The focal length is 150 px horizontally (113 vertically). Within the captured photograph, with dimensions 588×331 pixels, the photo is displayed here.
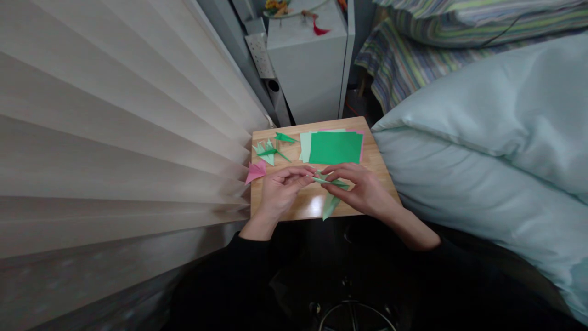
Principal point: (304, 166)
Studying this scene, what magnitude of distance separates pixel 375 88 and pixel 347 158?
22.61 inches

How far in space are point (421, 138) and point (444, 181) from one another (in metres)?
0.145

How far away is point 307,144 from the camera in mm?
478

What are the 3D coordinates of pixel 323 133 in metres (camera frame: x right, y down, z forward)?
(0.063, -0.148, 0.488)

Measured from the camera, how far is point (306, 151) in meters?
0.468

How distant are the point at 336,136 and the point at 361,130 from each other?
8.2 centimetres

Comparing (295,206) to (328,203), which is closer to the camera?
(328,203)

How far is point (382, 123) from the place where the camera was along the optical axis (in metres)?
0.422

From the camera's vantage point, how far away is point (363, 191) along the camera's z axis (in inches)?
8.46

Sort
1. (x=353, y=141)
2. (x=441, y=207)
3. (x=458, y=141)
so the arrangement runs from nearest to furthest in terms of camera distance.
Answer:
(x=458, y=141)
(x=441, y=207)
(x=353, y=141)

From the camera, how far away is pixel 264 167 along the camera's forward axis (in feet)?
1.518

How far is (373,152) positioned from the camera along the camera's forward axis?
43.7 centimetres

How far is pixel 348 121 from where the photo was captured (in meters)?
0.494

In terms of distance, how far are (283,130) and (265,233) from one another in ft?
1.398

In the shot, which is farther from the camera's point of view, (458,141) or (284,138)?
(284,138)

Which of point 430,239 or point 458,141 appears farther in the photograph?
point 458,141

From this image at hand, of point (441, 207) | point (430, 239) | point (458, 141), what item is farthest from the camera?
point (441, 207)

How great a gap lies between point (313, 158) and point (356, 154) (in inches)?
5.17

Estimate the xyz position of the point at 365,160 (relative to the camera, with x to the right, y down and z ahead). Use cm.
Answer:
(17.5, -2.4, 42.5)

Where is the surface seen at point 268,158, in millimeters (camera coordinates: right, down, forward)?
(-118, -40, 472)

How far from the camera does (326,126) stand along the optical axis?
0.502m

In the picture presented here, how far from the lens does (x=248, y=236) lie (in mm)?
228

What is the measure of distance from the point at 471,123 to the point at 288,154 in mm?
420
